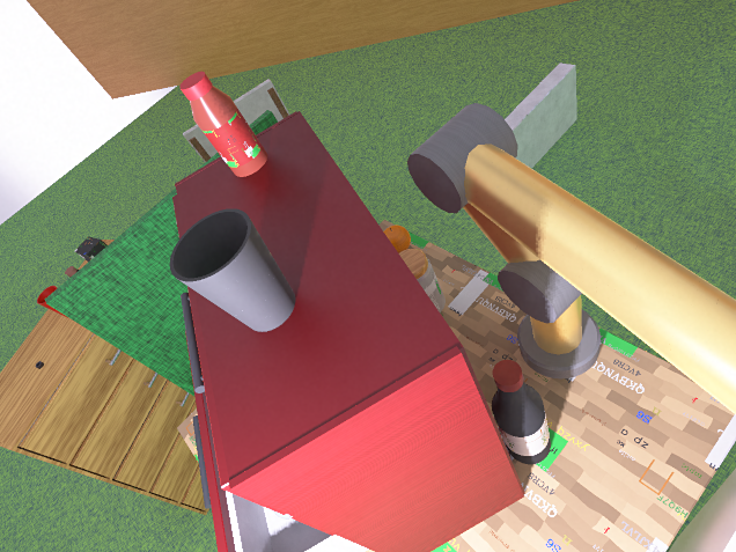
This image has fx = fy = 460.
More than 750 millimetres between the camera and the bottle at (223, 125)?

no

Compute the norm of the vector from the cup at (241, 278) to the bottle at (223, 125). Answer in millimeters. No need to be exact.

239 millimetres

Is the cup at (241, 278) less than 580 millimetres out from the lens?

yes

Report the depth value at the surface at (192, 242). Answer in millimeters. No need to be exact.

360 millimetres

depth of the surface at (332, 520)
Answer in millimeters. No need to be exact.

418 millimetres

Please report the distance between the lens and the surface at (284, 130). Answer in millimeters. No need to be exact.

576 millimetres

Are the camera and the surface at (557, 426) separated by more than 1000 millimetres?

no

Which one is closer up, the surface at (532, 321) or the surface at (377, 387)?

the surface at (377, 387)

